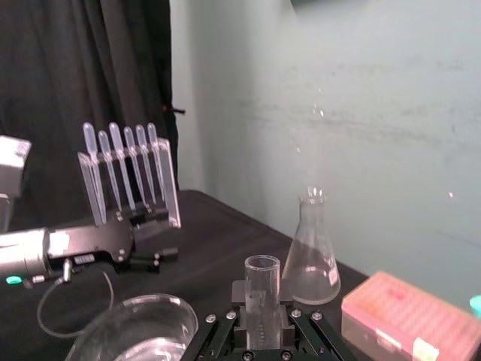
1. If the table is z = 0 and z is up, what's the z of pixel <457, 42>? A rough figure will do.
0.34 m.
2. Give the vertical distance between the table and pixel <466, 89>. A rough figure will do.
0.27 m.
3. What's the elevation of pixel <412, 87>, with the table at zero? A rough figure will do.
0.27 m.
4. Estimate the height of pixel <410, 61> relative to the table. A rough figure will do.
0.32 m.
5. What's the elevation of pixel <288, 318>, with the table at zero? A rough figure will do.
0.21 m.
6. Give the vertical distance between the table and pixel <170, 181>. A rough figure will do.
0.11 m.
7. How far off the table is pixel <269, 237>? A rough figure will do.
0.00 m.
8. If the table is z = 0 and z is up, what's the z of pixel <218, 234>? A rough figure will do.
0.00 m.
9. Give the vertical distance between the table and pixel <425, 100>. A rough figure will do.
0.24 m.
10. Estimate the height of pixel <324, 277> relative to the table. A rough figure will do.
0.05 m.
